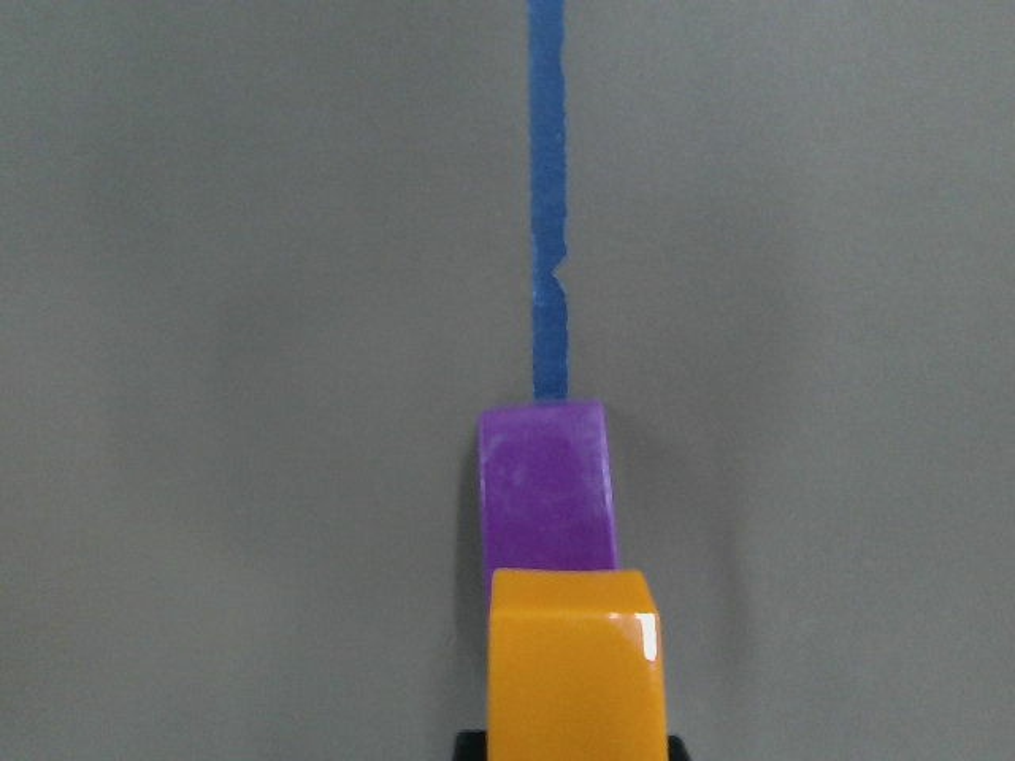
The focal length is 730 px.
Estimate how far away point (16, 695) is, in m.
0.216
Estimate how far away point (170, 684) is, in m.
0.212
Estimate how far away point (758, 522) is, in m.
0.197
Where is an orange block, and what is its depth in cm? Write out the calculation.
Position in the image: (576, 650)
Endpoints: (489, 665), (662, 665)
Apparent span = 662 − 489 = 173 px
Actual span ≈ 3.1 cm
Depth = focal length × actual span ÷ apparent span = 730 × 3.1 ÷ 173 = 13.1 cm
